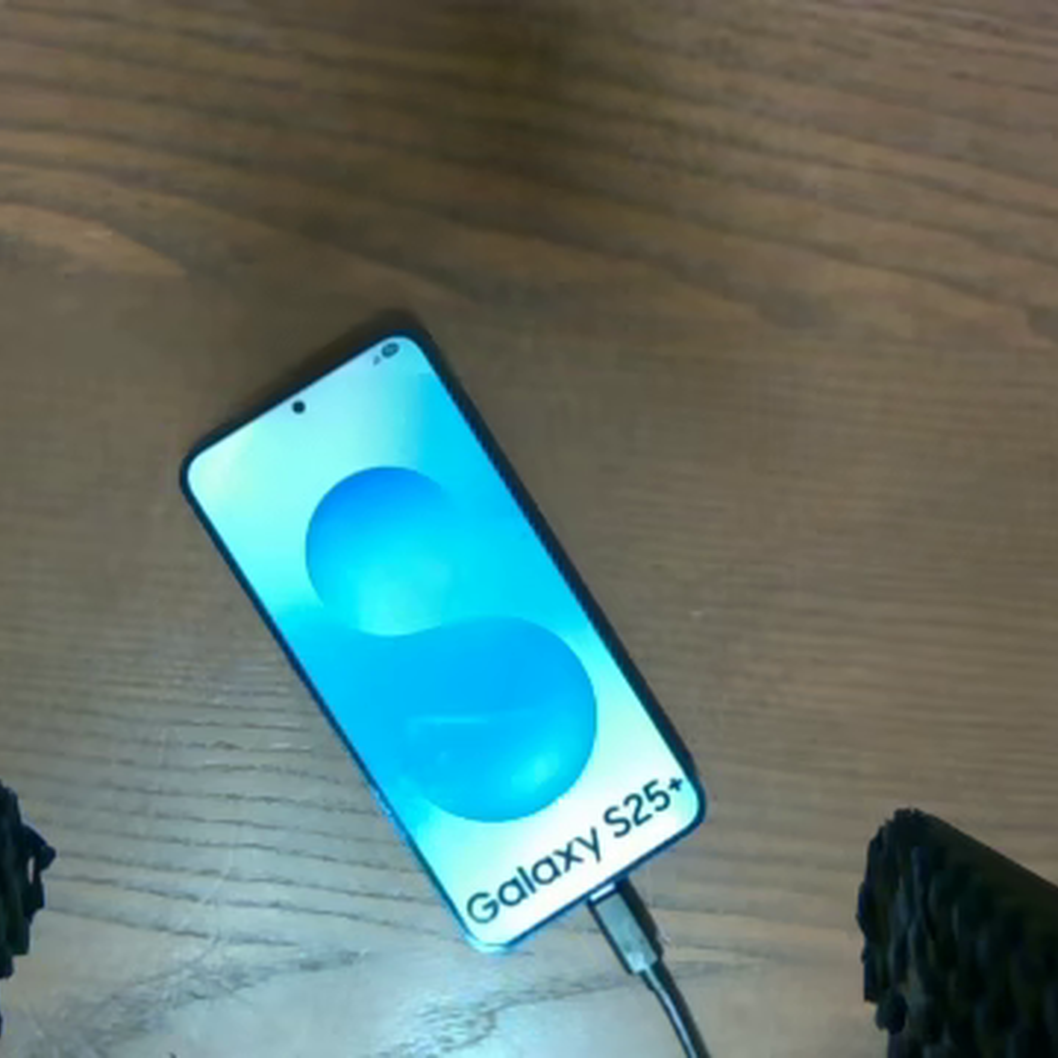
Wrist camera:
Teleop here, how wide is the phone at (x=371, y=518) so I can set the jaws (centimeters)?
Somewhere near 7.3 centimeters.
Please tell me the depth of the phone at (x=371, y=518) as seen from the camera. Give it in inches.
9.9 inches, roughly.
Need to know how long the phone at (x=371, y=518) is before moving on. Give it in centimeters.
Roughly 15.6 centimeters.
